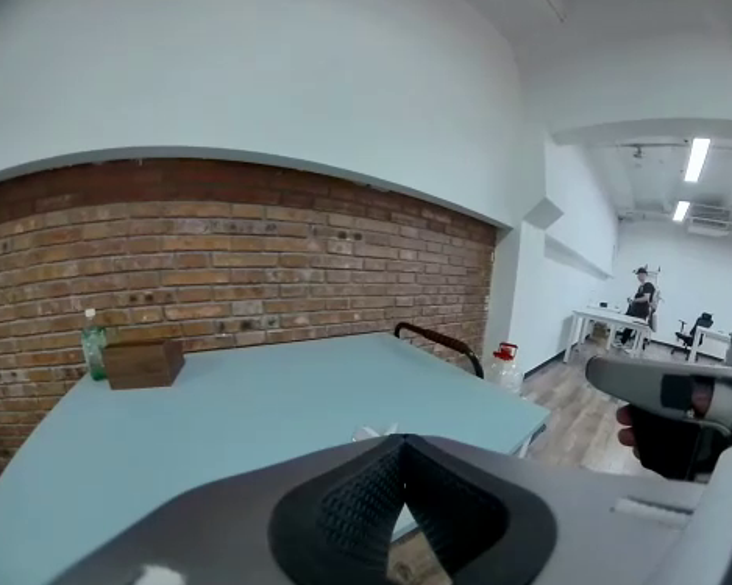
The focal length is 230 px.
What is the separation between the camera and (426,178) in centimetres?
96.4

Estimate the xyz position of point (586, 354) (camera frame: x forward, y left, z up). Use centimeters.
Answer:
(260.1, -335.5, -89.4)

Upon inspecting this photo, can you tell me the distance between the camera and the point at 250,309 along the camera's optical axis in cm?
82.7

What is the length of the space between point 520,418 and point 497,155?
1407 millimetres

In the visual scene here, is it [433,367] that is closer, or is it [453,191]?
[433,367]

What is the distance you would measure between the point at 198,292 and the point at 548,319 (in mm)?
2893

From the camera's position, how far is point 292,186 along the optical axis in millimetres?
845

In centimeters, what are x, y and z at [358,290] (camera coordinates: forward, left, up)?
(102.5, 3.5, 0.7)

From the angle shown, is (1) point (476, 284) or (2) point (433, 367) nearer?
(2) point (433, 367)

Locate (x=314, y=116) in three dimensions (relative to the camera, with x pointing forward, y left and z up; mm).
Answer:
(716, 187, 597)

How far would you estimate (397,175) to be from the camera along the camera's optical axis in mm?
895

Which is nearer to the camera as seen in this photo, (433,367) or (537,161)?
(433,367)

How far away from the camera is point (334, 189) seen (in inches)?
36.34

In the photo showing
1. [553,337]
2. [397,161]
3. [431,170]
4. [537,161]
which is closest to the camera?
[397,161]

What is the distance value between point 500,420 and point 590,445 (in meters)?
1.49

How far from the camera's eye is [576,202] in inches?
74.09

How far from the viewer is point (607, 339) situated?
325.7 centimetres

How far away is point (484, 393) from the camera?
0.54 m

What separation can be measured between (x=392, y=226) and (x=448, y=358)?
34.32 inches

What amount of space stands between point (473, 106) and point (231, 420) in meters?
1.66

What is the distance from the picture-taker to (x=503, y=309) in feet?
4.63

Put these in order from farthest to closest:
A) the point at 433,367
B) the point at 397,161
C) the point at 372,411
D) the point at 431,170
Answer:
the point at 431,170 > the point at 397,161 > the point at 433,367 > the point at 372,411

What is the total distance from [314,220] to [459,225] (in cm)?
82.6
